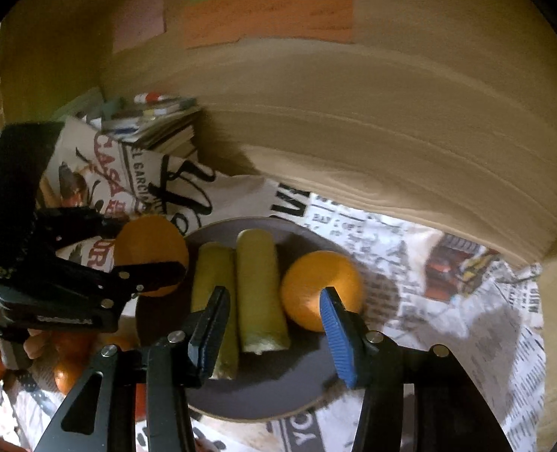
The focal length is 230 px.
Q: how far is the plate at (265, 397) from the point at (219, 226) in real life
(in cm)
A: Around 17 centimetres
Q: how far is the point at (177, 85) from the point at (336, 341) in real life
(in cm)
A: Around 34 centimetres
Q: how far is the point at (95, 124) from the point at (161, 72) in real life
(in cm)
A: Around 12 centimetres
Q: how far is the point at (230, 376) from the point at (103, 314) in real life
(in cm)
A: Around 9 centimetres
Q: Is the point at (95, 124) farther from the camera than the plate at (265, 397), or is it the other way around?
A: The point at (95, 124)
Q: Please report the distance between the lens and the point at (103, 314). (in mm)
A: Around 86 millimetres
